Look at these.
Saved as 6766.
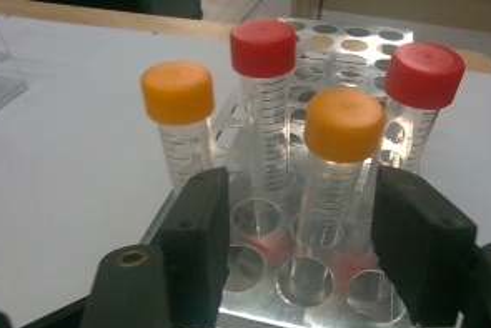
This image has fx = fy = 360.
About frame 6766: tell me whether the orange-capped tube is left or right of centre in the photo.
right
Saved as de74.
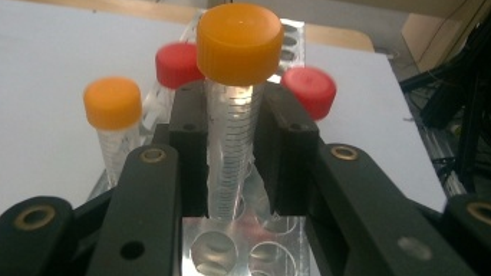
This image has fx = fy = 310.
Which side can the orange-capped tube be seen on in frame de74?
left
